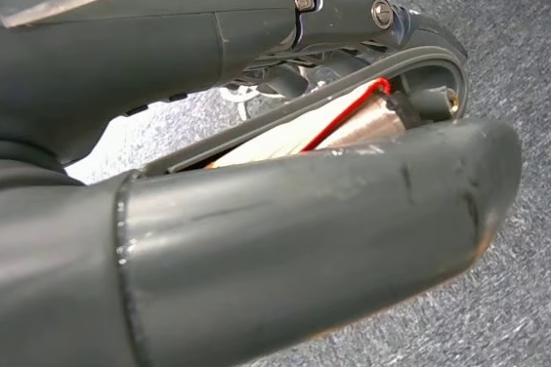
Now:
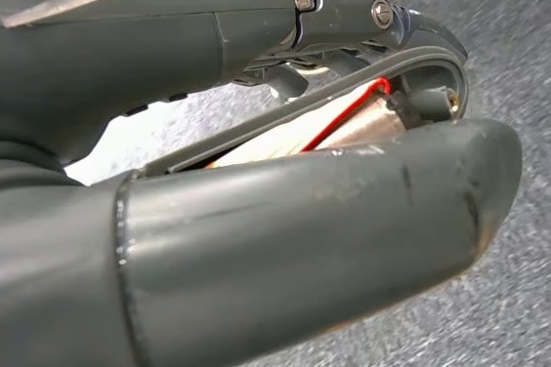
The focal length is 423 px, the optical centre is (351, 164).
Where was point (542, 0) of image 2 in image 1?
[495, 26]
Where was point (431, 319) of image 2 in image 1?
[399, 336]
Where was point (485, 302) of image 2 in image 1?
[449, 316]
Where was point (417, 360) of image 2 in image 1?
out of view
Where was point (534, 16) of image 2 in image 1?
[488, 40]
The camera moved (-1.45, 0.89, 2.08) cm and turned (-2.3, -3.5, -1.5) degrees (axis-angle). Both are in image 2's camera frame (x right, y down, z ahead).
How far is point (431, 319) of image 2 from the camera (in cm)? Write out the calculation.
Same point in image 1: (399, 336)
Lens distortion: small
Corrected for the turn = (399, 336) rotated by (2.3, 3.5, 1.5) degrees = (420, 319)
Parallax in x = 420 − 431 = -11 px
Pixels from centre = 420 − 351 = 69 px
Depth = (focal length × move right − pixels from centre × move ahead) ÷ parallax = (423 × (-1.45) − 69 × 2.08) ÷ (-11) = (-613.35 − 143.52) ÷ (-11) = -756.87 ÷ (-11) = 68.8 cm
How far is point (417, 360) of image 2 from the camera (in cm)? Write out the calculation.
Same point in image 1: out of view, so can't triangulate
Depth ≈ 67.6 cm
